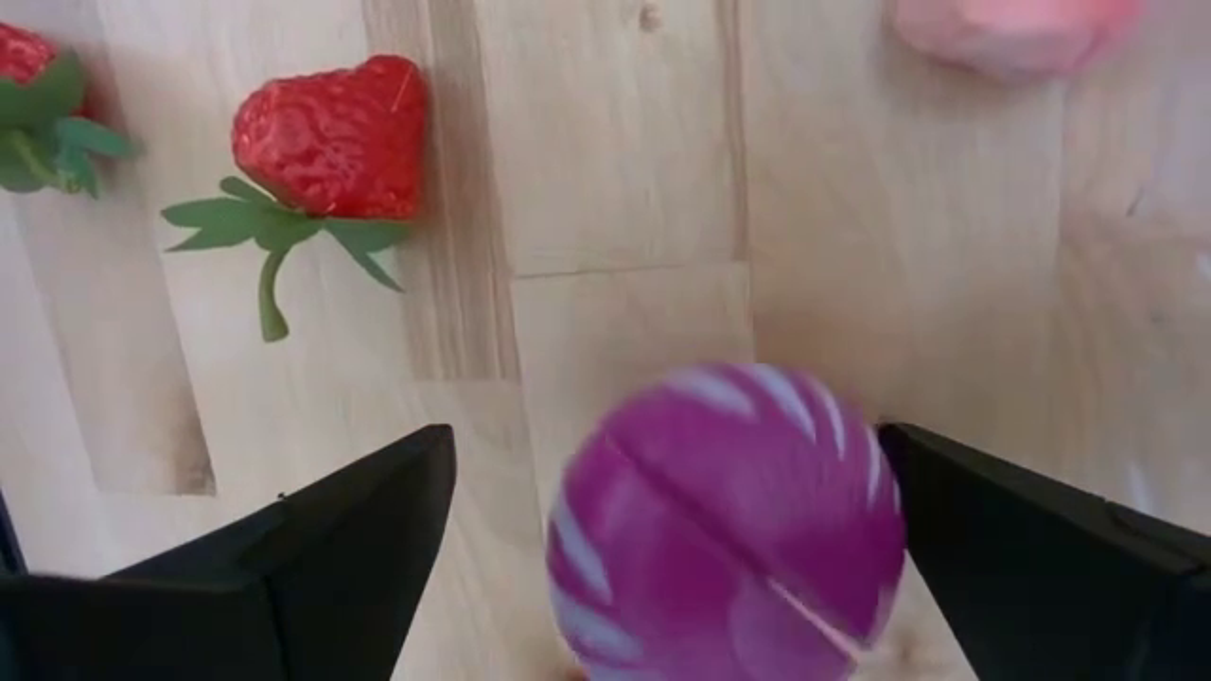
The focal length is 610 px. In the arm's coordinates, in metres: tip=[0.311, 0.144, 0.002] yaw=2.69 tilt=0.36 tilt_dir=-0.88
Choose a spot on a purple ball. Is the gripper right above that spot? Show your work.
Purple ball: at (729, 526)
Going straight down, the gripper lands at: (667, 447)
Gap right in the picture ≈ 0.015 m
Gap up in the picture ≈ 0.003 m
Picture right, in the arm's axes = (cos(yaw), sin(yaw)) = (cos(2.69), sin(2.69)) = (-0.900, 0.436)
Picture up, in the arm's axes = (-sin(yaw), cos(yaw)) = (-0.436, -0.900)
Move = gap right × picture right + gap up × picture up = 0.015 × (-0.900, 0.436) + 0.003 × (-0.436, -0.900) = (-0.015, 0.004) m
Target = tip + move = (0.311, 0.144) + (-0.015, 0.004) = (0.296, 0.148) m
Distance to move = √((-0.015)² + 0.004²) = 0.016 m
Lined up (within 0.02 m)? 0.016 < 0.02, so yes
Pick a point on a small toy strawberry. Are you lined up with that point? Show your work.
Small toy strawberry: at (52, 140)
Going straight down, the gripper lands at: (667, 447)
Gap right in the picture ≈ -0.136 m
Gap up in the picture ≈ 0.056 m
Picture right, in the arm's axes = (cos(yaw), sin(yaw)) = (cos(2.69), sin(2.69)) = (-0.900, 0.436)
Picture up, in the arm's axes = (-sin(yaw), cos(yaw)) = (-0.436, -0.900)
Move = gap right × picture right + gap up × picture up = -0.136 × (-0.900, 0.436) + 0.056 × (-0.436, -0.900) = (0.098, -0.110) m
Target = tip + move = (0.311, 0.144) + (0.098, -0.110) = (0.409, 0.034) m
Distance to move = √(0.098² + (-0.110)²) = 0.147 m
Lined up (within 0.02 m)? 0.147 ≥ 0.02, so no
